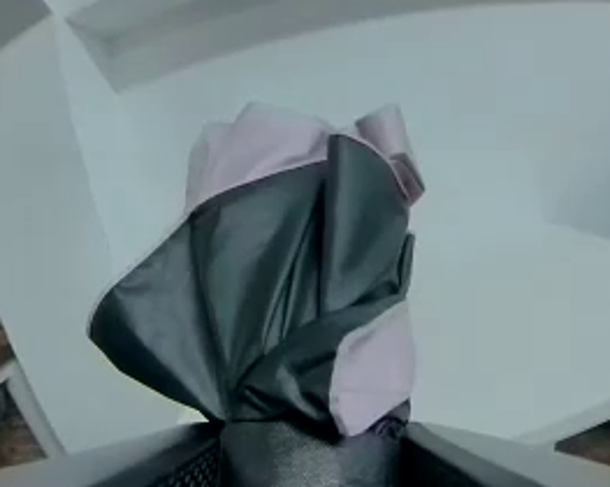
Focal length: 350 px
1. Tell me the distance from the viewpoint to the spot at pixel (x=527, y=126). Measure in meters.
about 0.746 meters
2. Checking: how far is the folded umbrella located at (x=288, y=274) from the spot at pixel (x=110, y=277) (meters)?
about 0.686 meters
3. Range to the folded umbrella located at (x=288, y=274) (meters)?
about 0.100 meters
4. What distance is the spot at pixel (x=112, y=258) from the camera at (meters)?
about 0.654 meters
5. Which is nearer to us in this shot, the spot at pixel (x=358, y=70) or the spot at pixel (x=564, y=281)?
the spot at pixel (x=564, y=281)
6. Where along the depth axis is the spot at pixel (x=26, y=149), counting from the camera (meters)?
about 0.617 meters
